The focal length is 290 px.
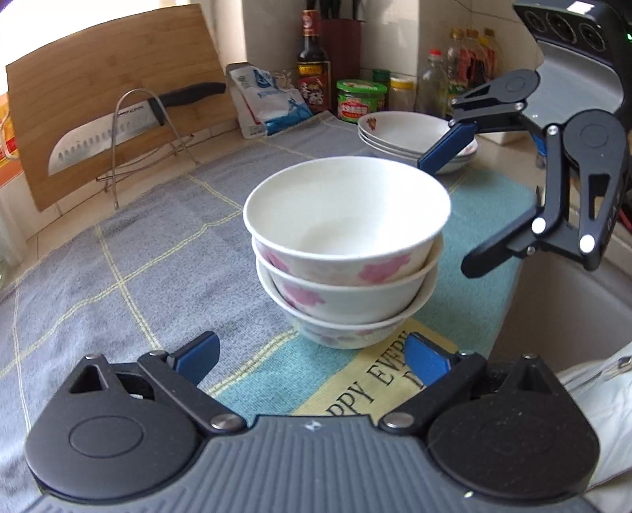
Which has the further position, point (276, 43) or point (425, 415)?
point (276, 43)

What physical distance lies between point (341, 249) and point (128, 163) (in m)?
0.422

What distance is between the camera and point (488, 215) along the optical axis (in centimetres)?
29.6

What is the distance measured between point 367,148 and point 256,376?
386mm

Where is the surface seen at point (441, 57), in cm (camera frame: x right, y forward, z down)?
(25.1, 42.7, -40.5)

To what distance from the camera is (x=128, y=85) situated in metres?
0.311

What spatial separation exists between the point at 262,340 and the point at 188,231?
6.40 inches

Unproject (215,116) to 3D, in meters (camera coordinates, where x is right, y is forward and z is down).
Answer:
(-0.159, 0.420, -0.243)

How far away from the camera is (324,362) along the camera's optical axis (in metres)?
0.180

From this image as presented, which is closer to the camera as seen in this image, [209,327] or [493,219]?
[209,327]

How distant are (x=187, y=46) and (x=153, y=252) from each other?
36.2 cm

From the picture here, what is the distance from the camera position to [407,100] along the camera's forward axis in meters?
0.523

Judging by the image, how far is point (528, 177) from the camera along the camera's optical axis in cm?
38.1

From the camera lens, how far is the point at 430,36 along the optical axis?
46.7 centimetres

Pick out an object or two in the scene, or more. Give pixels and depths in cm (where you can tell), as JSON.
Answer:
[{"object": "bamboo cutting board", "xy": [110, 79], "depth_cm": 29.0}, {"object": "salt bag", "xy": [268, 98], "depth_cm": 47.9}, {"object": "big knife", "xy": [118, 130], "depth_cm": 31.6}, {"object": "sink", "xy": [572, 315]}, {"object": "plates", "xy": [399, 131], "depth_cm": 45.2}, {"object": "green-lidded jar", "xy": [360, 100], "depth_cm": 50.1}]

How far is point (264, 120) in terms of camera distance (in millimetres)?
490

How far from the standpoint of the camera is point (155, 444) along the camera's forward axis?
44 millimetres

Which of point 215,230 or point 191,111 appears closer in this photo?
point 215,230
